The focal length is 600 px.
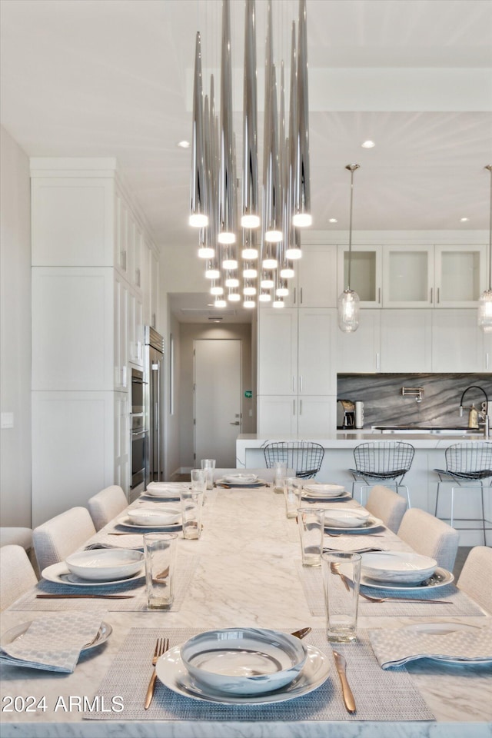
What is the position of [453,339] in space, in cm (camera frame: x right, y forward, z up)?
(213, 617, 30)

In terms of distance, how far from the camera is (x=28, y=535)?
283 centimetres

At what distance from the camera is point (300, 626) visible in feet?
3.58

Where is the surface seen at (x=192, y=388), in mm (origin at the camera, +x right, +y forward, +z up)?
(-844, 9469, -310)

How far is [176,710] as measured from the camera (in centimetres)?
80

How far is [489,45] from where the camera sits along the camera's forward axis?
2934mm

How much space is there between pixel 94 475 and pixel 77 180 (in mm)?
2087

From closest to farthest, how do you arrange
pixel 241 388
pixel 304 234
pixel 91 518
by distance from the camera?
pixel 91 518
pixel 304 234
pixel 241 388

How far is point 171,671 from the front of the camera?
2.87 ft

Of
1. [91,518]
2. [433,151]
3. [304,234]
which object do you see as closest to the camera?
[91,518]

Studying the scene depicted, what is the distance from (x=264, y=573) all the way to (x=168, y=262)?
5.58m

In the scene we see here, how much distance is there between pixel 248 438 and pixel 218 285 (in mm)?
1386

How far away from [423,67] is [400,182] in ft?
4.63

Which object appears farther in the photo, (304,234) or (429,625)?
(304,234)

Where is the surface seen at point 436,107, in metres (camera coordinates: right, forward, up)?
(1.03, 3.24, 1.41)

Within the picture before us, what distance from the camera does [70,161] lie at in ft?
13.8

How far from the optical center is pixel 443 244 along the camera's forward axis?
618 cm

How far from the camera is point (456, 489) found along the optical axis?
14.6 ft

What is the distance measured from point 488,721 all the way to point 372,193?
4559 millimetres

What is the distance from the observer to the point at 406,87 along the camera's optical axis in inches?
127

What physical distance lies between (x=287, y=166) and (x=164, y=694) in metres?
1.80

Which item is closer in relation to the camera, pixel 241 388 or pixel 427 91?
pixel 427 91

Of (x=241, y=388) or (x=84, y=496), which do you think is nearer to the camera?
(x=84, y=496)
